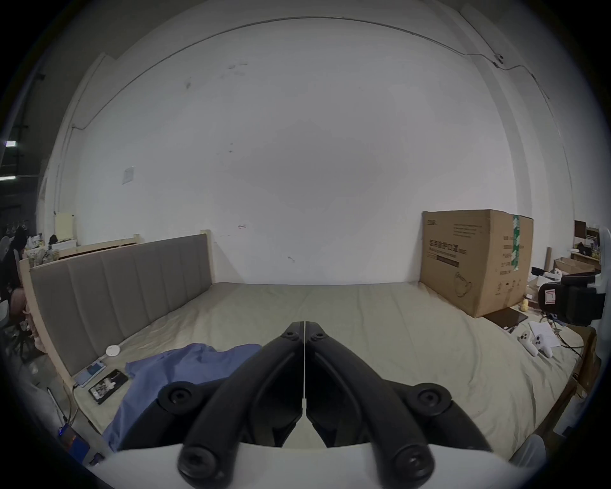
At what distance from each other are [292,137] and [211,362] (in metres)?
1.26

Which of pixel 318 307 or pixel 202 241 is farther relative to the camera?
pixel 202 241

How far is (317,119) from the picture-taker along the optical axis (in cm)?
103.1

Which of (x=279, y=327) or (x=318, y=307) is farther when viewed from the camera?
(x=318, y=307)

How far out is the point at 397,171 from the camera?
3.419 ft

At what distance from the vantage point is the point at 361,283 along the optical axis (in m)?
1.17

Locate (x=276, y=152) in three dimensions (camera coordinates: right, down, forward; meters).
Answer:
(-0.196, -0.611, 1.085)

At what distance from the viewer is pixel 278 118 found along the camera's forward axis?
3.432ft

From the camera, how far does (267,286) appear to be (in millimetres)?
1124

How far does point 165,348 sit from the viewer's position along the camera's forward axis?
43.4 cm

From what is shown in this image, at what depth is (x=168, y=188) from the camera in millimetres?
1154

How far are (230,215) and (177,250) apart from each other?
452 millimetres

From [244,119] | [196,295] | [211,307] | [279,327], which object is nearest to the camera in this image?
[279,327]

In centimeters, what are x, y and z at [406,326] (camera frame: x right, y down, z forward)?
(39.7, 32.3, 60.0)

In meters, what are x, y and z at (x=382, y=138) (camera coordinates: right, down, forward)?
(0.514, -0.720, 1.012)

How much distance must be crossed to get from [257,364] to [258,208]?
1.16m

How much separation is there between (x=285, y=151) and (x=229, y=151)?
409 millimetres

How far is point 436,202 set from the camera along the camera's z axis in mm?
1044

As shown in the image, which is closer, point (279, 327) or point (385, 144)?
point (279, 327)

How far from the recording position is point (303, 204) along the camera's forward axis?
1124 mm

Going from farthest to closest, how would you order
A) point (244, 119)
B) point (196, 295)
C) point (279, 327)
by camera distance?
point (244, 119), point (196, 295), point (279, 327)

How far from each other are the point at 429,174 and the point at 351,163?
1.898ft

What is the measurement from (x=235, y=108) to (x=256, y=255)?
112.7cm
